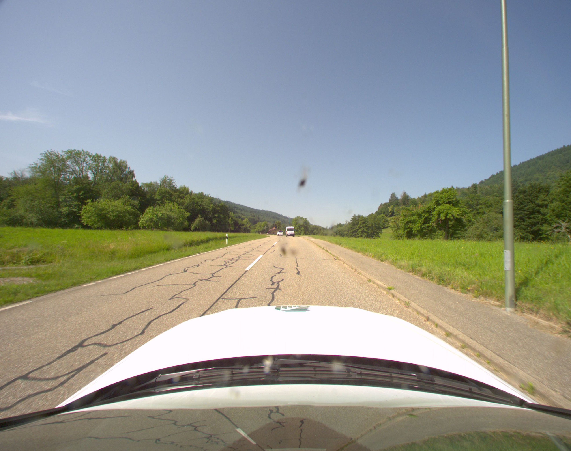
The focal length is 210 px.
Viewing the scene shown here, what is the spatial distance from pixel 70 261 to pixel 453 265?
13.5m

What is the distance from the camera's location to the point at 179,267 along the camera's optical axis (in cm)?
838

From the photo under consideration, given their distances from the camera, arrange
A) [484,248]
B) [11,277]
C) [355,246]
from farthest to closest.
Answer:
[355,246] > [484,248] > [11,277]

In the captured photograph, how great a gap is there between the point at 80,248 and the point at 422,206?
1350 inches

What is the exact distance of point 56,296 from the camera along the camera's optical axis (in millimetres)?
4957

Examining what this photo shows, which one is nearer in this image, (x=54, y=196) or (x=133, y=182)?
(x=54, y=196)

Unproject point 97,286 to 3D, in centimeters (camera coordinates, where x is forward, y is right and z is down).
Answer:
(571, -493, 158)

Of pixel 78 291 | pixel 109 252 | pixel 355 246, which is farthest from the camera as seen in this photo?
pixel 355 246

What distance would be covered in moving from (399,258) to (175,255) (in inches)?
410

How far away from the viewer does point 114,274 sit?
6.98 meters

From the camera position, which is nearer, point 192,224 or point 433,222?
point 433,222

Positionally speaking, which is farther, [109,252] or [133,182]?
[133,182]

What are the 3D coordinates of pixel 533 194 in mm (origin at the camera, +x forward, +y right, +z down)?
(47569, 56418, -6971)

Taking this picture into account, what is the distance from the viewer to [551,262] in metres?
4.84

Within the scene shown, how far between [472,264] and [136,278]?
964 cm

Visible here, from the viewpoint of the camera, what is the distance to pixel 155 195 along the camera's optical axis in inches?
3010

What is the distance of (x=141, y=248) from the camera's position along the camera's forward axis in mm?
11226

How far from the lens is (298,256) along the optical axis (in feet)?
35.7

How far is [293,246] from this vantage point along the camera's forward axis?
17.0m

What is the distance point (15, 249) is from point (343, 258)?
14.2m

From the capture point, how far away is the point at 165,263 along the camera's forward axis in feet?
30.3

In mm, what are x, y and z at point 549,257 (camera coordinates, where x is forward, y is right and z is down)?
(5194, 6571, 778)

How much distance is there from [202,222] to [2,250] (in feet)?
211
